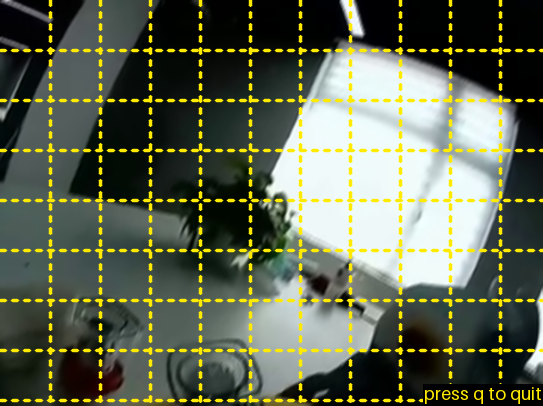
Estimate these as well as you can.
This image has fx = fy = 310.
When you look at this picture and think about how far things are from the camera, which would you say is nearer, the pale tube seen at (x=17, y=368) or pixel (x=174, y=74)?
pale tube seen at (x=17, y=368)
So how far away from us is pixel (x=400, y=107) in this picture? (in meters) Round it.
2.4
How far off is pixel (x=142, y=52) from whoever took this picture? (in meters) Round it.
3.5
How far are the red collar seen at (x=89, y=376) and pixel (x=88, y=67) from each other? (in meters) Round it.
3.0
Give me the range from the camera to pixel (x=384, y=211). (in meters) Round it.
2.3
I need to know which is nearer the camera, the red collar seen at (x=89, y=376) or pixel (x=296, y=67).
red collar seen at (x=89, y=376)
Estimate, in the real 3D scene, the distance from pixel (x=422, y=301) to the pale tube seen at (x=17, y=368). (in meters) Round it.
0.2
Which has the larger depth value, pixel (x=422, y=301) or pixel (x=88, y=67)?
pixel (x=88, y=67)
